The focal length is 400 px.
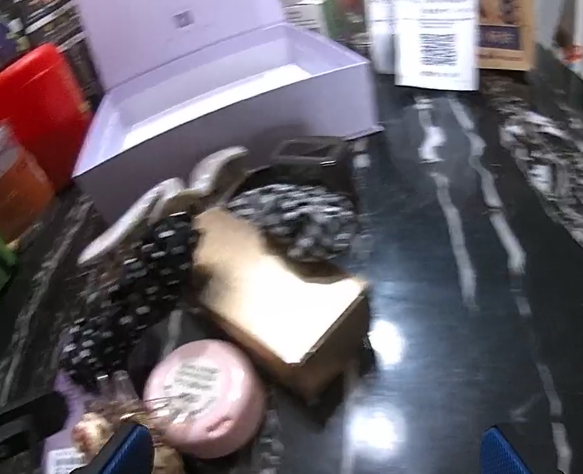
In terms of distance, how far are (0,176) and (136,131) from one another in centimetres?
17.2

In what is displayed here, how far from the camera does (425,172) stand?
0.815 feet

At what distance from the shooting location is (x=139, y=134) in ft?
1.36

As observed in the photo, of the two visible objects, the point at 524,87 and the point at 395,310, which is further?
the point at 524,87

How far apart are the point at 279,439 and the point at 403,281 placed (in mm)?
96

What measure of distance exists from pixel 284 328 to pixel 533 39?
0.38m

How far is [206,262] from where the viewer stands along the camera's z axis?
0.578ft

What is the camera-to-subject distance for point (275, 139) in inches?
11.03

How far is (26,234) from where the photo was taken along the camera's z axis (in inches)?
12.59

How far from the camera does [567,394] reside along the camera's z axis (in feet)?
0.41

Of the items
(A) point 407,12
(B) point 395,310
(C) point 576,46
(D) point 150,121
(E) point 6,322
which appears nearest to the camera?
(B) point 395,310

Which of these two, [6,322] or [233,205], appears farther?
[6,322]

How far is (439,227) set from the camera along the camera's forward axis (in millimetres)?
210

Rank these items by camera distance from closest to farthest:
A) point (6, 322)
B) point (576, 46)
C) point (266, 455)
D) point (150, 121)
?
point (266, 455)
point (6, 322)
point (150, 121)
point (576, 46)

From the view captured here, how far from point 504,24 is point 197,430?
0.42 meters

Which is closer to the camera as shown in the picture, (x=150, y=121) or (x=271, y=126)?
(x=271, y=126)

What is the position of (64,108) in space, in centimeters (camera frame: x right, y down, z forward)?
(-23.1, -14.1, 34.5)

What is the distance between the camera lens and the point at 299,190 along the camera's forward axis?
166mm

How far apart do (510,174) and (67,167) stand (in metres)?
0.41

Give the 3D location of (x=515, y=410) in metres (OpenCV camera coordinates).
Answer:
(0.089, 0.066, 0.128)

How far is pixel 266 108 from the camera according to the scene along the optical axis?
0.26m

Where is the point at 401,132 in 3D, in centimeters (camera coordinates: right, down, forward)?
(8.3, -8.3, 29.1)
